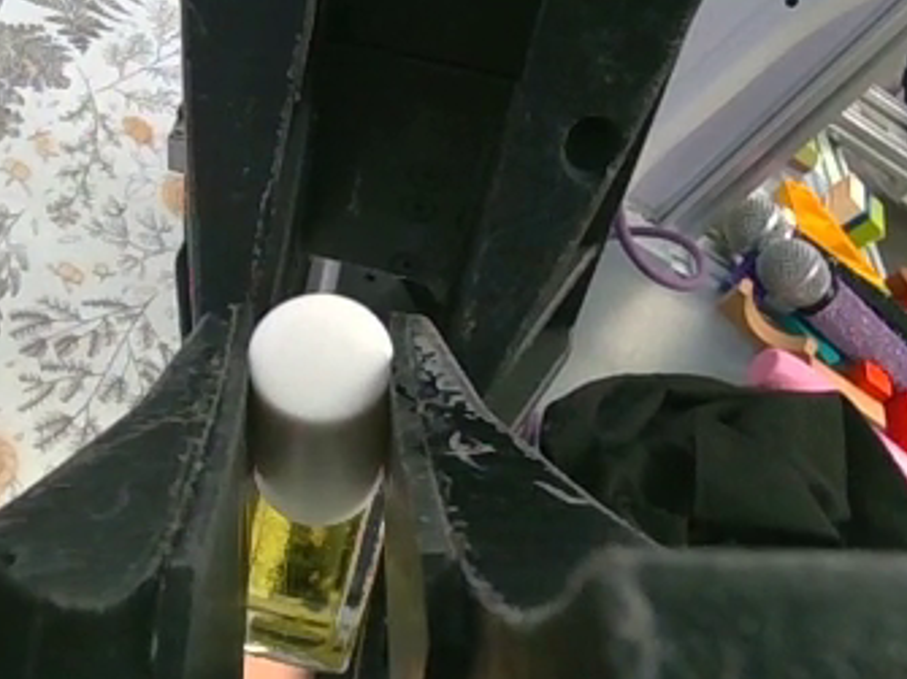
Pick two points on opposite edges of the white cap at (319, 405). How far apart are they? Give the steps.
True size ≈ 2.6 cm
Edges: (319, 296), (319, 526)
Size in the image = 526 - 296 = 230 px
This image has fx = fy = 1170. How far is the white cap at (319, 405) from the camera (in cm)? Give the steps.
Distance from the camera = focal length * true size / size in the image = 1170 * 2.6 / 230 = 13.2 cm
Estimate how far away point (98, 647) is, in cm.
4.5
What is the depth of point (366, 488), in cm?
12.9
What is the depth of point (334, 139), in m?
0.192
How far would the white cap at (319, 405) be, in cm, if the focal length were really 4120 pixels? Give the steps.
Distance from the camera = focal length * true size / size in the image = 4120 * 2.6 / 230 = 46.6 cm
